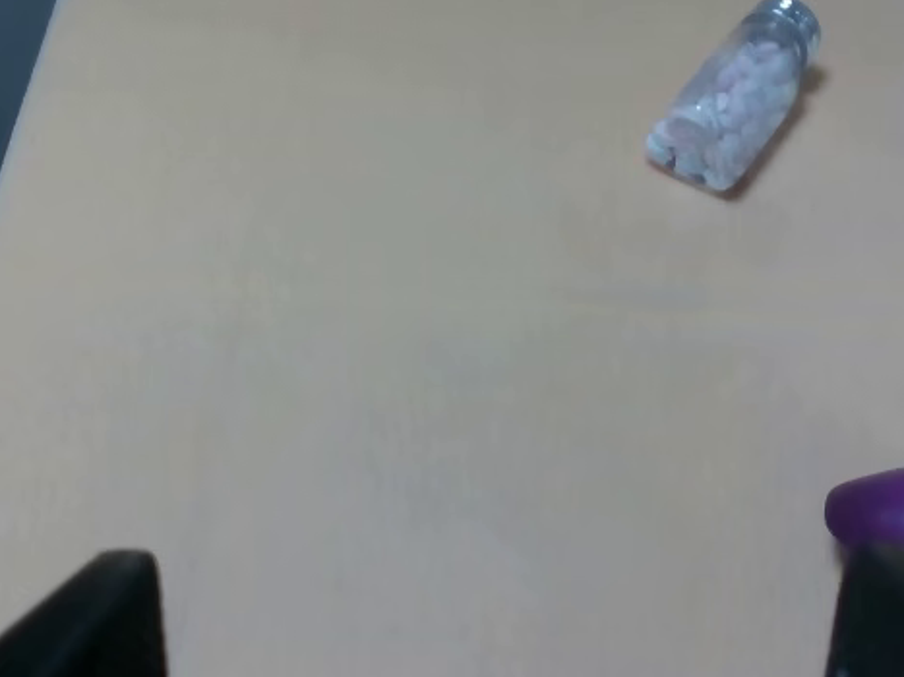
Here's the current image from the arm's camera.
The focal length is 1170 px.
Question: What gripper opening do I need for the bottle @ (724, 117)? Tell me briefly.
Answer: About 0.036m, judging by the image.

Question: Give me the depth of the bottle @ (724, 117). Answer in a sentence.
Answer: I'd estimate 0.427m.

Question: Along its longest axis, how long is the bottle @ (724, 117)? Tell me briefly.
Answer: Maybe 0.081m.

